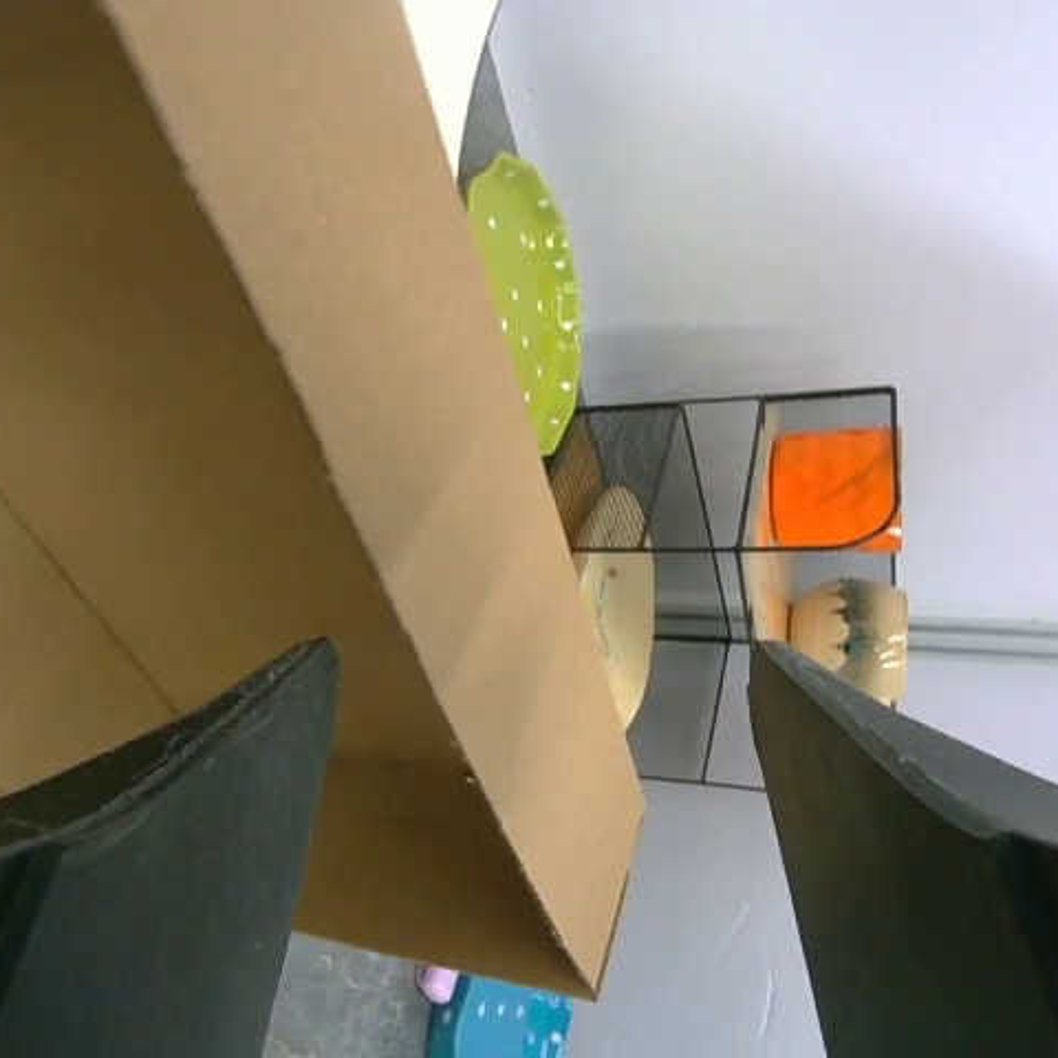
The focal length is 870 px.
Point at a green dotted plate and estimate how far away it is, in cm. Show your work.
Location: (519, 230)
Edges: (496, 157), (574, 409)
Apparent size = √((574 − 496)² + (409 − 157)²) = 264 px
Actual size ≈ 18.5 cm
Distance = focal length × actual size / apparent size = 870 × 18.5 / 264 = 61.0 cm
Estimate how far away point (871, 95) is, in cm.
53.9
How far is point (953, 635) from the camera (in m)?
0.822
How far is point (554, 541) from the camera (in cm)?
19.2
